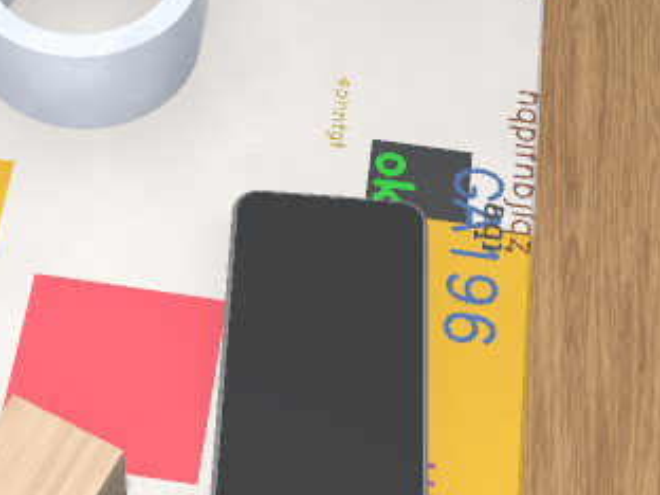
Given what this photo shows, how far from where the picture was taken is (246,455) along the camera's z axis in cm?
52.1

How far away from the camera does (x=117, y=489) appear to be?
497 millimetres

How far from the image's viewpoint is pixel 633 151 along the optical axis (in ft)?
4.913

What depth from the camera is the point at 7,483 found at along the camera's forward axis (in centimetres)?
47.0

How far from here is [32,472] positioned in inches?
18.61

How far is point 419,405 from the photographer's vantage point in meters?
0.538

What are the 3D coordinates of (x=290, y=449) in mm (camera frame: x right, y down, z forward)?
(-14, 73, 524)

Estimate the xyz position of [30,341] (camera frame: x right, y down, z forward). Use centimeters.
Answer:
(-11.4, 3.6, 54.5)

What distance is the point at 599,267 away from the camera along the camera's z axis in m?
1.423

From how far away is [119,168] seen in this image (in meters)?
0.588

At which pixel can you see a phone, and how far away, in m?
[322,398], 0.536 m
